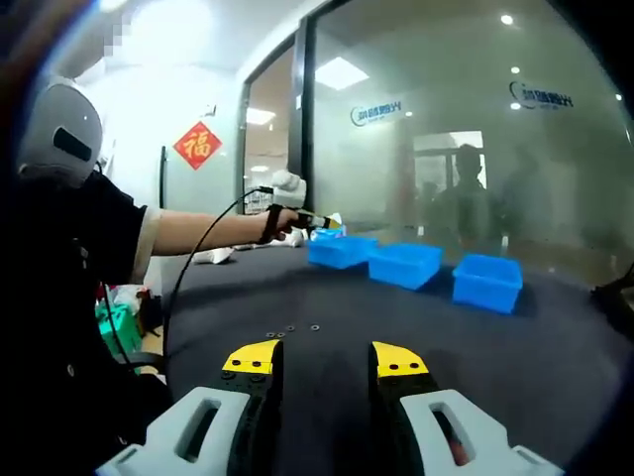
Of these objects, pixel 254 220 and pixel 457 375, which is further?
pixel 254 220

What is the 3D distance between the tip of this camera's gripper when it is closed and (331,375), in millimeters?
72

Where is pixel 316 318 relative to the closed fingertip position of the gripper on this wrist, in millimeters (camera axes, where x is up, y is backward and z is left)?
(-44, -139, 25)

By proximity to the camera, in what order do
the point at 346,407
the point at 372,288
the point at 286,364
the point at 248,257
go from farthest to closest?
1. the point at 248,257
2. the point at 372,288
3. the point at 286,364
4. the point at 346,407

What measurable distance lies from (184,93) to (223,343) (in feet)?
6.98

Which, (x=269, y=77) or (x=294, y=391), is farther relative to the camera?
(x=269, y=77)

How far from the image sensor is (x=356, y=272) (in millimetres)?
467

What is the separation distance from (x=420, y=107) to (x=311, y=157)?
23.36 inches

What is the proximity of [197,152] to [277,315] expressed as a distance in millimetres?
1782

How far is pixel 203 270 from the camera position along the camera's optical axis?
0.47 meters

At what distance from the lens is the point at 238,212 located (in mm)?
1730

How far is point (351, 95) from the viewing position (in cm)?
75.0

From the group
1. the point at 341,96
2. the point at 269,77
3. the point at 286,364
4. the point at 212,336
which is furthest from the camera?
the point at 269,77

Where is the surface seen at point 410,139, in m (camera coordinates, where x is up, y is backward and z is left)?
(0.360, -0.614, -0.287)

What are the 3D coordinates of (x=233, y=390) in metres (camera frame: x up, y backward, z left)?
(-0.052, -0.056, 0.033)

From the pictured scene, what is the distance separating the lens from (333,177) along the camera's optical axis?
0.91m

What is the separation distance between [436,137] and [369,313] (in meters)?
0.59

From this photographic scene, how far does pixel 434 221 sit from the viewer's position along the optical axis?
61.0 centimetres

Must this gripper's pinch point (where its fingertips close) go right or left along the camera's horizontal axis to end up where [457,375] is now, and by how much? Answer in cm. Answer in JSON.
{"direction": "right", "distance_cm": 10.9}

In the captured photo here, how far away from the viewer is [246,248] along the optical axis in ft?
2.36

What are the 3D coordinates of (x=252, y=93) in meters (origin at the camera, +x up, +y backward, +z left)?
(1.457, -1.549, 0.723)

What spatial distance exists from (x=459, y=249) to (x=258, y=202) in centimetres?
165.2

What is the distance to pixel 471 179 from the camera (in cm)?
49.6

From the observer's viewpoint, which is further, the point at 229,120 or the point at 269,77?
the point at 229,120

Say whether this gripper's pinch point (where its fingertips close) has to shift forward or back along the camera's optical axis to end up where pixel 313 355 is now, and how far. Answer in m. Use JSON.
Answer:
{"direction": "forward", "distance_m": 0.064}

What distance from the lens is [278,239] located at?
444mm

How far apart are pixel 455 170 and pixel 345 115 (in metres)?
0.54
